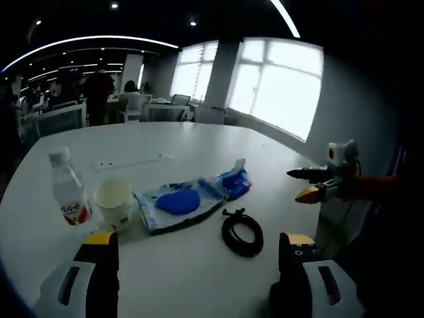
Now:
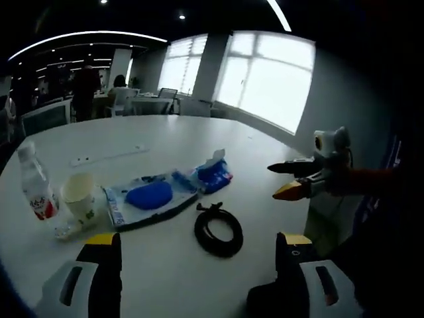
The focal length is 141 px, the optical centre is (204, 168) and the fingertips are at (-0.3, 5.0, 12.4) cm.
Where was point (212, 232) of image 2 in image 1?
[238, 235]
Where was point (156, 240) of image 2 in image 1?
[187, 242]
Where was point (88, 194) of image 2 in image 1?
[125, 200]
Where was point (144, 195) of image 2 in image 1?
[174, 202]
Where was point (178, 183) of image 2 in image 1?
[204, 190]
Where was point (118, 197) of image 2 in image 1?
[149, 202]
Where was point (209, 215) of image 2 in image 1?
[234, 220]
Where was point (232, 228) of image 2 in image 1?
[254, 231]
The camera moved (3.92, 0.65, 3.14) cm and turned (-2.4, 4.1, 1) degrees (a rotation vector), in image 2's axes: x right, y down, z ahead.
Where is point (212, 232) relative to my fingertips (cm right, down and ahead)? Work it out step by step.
In image 1: (238, 235)
Lens distortion: too large to triangulate
Depth by eye ≈ 26.5 cm
Right of the camera ≈ 1.7 cm
Down from the camera ≈ 13.0 cm
Offset = (right, down, depth) − fingertips = (1.7, 13.0, 26.5) − (-0.3, 5.0, 12.4) = (2.0, 8.0, 14.1) cm
Between the fingers? no
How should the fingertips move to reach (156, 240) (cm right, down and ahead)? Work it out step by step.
In image 1: (187, 242)
Lens distortion: too large to triangulate
Depth by eye ≈ 22.1 cm
Right of the camera ≈ -8.8 cm
Down from the camera ≈ 12.9 cm
Offset = (right, down, depth) − fingertips = (-8.8, 12.9, 22.1) − (-0.3, 5.0, 12.4) = (-8.5, 7.9, 9.7) cm
Between the fingers? no
